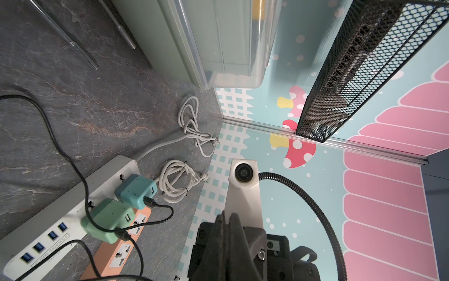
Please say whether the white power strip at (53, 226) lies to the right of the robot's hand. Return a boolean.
False

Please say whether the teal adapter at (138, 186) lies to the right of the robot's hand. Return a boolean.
False

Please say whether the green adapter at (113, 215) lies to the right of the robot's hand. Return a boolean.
False

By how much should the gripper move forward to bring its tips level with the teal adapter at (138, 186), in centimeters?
12.4 cm from the fingertips.

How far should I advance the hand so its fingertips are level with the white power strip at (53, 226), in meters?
Still 0.051 m.

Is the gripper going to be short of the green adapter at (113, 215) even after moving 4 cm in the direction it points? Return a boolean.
True

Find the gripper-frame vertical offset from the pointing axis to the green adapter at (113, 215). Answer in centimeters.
The up/down move of the end effector in its own frame that lines it up with the green adapter at (113, 215) is 9.1 cm down.

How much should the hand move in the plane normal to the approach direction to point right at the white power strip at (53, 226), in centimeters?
The gripper should go 19.2 cm left and 7.4 cm down.

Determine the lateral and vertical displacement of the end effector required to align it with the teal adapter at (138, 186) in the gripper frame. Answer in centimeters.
To center the teal adapter at (138, 186) on the tool axis, the gripper moves 13.9 cm left and 8.9 cm down.

